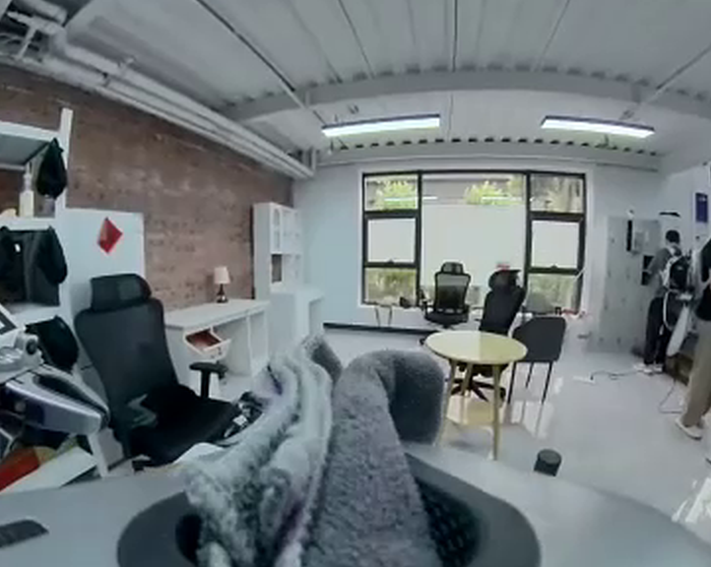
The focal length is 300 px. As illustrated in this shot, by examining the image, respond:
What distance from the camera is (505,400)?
8.095ft

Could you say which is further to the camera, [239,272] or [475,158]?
[475,158]

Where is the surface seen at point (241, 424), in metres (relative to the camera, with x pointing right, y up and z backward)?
(-0.793, -0.995, -1.887)

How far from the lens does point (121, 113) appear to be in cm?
187.0

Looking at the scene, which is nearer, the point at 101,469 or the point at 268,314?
the point at 101,469

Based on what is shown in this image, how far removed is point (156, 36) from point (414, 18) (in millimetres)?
1940

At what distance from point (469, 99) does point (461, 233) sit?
86.08 inches

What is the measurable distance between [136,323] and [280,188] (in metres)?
3.673

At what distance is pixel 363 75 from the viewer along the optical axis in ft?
8.458

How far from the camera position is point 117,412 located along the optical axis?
1.069m

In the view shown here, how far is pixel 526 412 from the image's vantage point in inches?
90.06

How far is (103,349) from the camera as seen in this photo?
116.4cm

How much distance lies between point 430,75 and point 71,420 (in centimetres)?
323.7

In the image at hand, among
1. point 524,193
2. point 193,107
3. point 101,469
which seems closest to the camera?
point 101,469

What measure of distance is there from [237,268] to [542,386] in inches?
146.65

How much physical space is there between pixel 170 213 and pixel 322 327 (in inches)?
117.55

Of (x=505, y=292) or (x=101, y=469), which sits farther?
(x=505, y=292)

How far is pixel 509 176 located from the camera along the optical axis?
4428 millimetres

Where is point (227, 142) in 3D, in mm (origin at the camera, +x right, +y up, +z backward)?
(-1431, 1617, -3037)

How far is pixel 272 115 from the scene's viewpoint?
287.8 cm

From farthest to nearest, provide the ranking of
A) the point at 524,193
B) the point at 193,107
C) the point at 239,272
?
the point at 524,193
the point at 239,272
the point at 193,107

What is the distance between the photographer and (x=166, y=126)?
2.365 meters

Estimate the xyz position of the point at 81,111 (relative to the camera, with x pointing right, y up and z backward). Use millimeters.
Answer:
(-2004, 1315, -1526)
